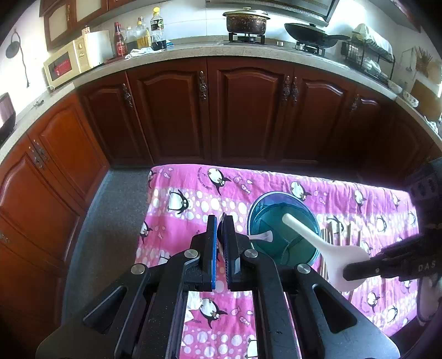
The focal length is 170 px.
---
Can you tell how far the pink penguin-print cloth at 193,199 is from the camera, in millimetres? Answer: Depth: 365 mm.
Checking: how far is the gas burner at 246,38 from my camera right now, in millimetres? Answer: I'd estimate 696 mm.
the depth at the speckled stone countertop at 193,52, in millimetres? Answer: Roughly 567 mm from the viewpoint.
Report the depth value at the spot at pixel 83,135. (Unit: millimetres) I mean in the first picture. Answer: Around 778 mm.
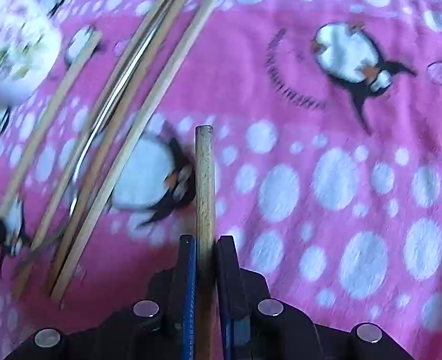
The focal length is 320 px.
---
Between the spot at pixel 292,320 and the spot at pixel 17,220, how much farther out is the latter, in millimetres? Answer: Something like 106 mm.
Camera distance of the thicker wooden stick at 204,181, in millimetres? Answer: Estimated at 131 mm.
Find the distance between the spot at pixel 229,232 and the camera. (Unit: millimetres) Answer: Looks like 132 mm.
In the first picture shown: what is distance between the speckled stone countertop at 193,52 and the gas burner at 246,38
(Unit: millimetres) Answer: 389 mm
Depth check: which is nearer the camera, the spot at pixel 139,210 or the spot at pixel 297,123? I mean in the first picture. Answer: That's the spot at pixel 297,123.
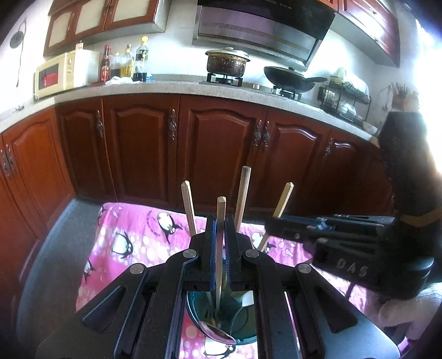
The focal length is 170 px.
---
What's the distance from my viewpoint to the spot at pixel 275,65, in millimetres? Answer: Approximately 1022 mm.
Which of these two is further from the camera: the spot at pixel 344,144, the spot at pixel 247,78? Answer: It's the spot at pixel 247,78.
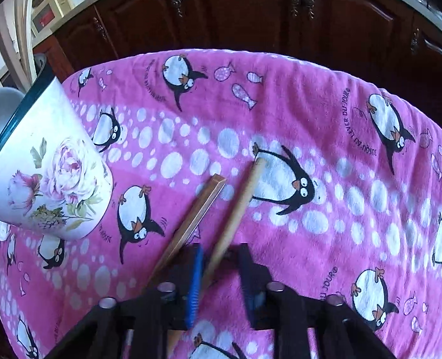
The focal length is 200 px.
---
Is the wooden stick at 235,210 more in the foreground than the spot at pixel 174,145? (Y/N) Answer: Y
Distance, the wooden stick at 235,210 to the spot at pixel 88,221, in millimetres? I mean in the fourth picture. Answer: About 122 mm.
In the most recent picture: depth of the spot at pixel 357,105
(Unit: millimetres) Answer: Depth: 118 mm.
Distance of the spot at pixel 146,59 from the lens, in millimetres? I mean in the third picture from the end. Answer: Its depth is about 177 mm.
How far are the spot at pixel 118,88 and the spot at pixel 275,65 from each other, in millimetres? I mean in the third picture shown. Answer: That's roughly 1077 mm.
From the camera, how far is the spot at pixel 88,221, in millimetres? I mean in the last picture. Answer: The depth is 133 mm.
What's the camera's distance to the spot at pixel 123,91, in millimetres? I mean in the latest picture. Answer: The depth is 191 mm.
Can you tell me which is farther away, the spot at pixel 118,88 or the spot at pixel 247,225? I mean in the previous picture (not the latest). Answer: Farther: the spot at pixel 118,88
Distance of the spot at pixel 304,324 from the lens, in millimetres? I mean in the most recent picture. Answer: 49 mm, roughly.
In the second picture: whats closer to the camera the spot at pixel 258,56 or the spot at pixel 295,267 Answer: The spot at pixel 295,267 is nearer the lens.
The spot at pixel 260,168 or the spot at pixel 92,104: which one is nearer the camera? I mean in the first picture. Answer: The closer one is the spot at pixel 92,104.
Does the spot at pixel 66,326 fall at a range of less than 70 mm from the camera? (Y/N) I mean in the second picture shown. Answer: N
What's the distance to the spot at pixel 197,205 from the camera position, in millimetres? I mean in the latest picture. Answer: Maybe 135 mm.
